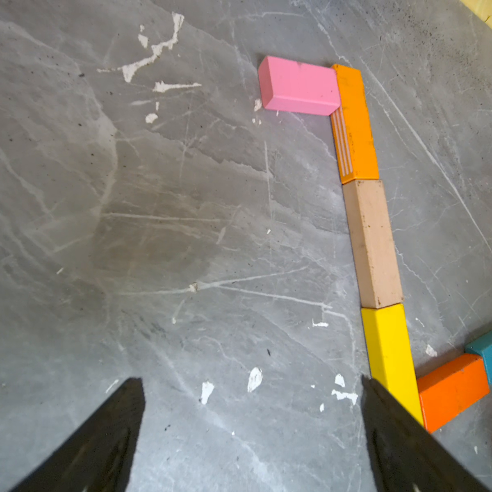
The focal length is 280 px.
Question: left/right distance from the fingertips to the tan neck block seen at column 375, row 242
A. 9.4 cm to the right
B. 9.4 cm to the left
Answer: A.

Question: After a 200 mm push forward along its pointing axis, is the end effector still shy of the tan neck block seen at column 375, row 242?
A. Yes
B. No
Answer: B.

